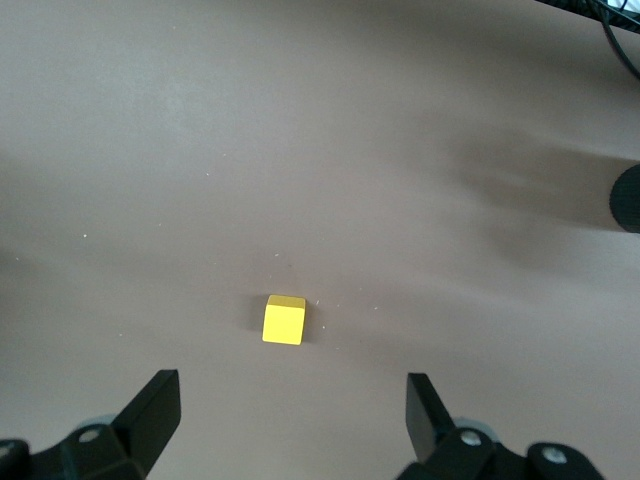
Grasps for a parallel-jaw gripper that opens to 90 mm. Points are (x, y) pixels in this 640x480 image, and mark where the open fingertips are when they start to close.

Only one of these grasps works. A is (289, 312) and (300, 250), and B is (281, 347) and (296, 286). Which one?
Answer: B

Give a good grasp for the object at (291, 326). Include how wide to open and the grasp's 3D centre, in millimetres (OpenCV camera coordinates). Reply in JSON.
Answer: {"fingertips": [[260, 314], [311, 319]], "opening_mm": 70, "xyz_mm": [-50, 102, 525]}

